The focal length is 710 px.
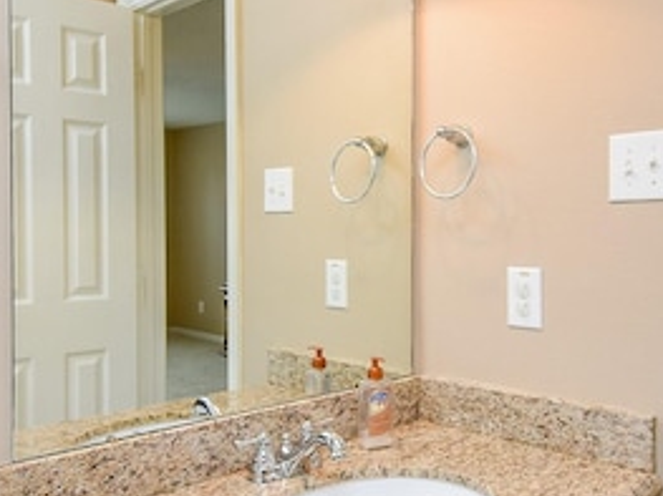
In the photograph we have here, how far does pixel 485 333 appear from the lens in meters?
1.47

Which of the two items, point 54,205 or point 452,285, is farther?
point 452,285

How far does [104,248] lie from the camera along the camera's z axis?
1.19 meters

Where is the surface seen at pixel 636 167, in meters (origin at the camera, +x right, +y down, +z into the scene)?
(0.55, -0.14, 1.22)

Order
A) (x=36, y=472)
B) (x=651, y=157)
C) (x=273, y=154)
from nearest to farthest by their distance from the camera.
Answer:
(x=36, y=472) → (x=651, y=157) → (x=273, y=154)

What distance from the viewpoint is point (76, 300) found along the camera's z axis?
114cm

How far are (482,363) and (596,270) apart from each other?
329 mm

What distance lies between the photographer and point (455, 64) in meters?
1.52

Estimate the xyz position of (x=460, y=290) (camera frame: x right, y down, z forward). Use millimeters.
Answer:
(285, 94, 1518)

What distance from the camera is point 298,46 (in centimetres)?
151

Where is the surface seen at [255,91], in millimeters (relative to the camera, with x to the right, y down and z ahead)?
(-144, -311, 1424)

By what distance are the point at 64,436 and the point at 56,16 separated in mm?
634

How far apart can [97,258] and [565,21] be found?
950 millimetres

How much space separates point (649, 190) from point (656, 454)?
0.47 meters

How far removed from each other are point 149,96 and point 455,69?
654mm

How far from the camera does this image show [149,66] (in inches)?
49.3

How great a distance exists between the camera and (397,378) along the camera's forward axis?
5.12 ft

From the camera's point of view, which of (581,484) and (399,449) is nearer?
(581,484)

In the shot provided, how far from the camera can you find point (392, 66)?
1.59m

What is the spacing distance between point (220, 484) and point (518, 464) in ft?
1.71

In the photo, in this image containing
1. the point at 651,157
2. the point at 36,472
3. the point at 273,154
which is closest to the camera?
the point at 36,472

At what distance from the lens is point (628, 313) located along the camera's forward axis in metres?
1.23
